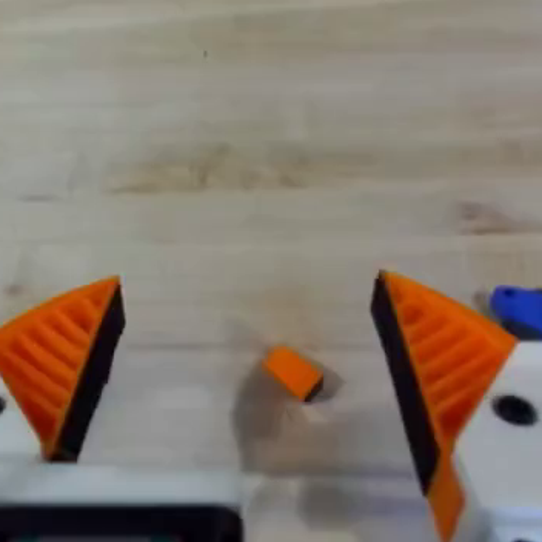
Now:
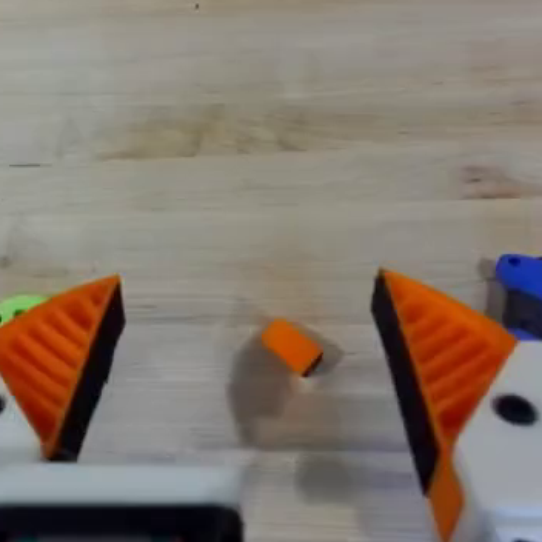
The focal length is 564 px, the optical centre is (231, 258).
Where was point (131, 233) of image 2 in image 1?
[138, 263]
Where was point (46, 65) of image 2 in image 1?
[61, 104]
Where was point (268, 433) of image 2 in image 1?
[269, 457]
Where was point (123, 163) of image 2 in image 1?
[132, 197]
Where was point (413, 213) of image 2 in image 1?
[410, 246]
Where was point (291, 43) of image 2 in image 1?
[294, 87]
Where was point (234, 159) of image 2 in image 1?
[239, 194]
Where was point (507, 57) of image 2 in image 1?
[497, 102]
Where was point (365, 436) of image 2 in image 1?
[366, 465]
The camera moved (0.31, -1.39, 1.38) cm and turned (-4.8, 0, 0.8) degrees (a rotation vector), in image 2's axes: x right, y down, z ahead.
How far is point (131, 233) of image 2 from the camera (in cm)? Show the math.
Same point in image 1: (138, 263)
Lens distortion: small
Corrected for the turn = (138, 263) rotated by (4.8, 0, -0.8) degrees = (137, 217)
Parallax in y = 217 − 233 = -16 px
Pixels from centre = 217 − 258 = -41 px
Depth = (focal length × move down − pixels from centre × move ahead) / parallax = (564 × (-1.39) − (-41) × 1.38) / (-16) = (-783.96 − (-56.58)) / (-16) = -727.38 / (-16) = 45.5 cm
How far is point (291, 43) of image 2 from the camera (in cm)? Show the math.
Same point in image 1: (294, 87)
Lens distortion: small
Corrected for the turn = (294, 87) rotated by (4.8, 0, -0.8) degrees = (293, 33)
Parallax in y = 33 − 43 = -10 px
Pixels from centre = 33 − 258 = -225 px
Depth = (focal length × move down − pixels from centre × move ahead) / parallax = (564 × (-1.39) − (-225) × 1.38) / (-10) = (-783.96 − (-310.5)) / (-10) = -473.46 / (-10) = 47.3 cm
